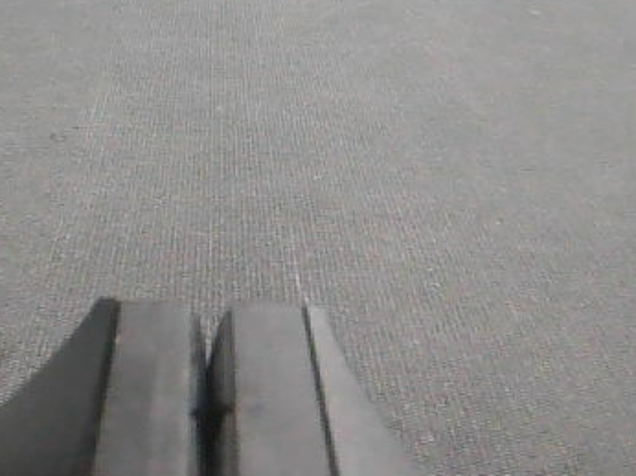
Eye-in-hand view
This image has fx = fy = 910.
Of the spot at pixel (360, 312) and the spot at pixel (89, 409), the spot at pixel (89, 409) is higher.
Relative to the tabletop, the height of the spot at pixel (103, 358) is 0.137 metres.
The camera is 0.202 metres above the tabletop.
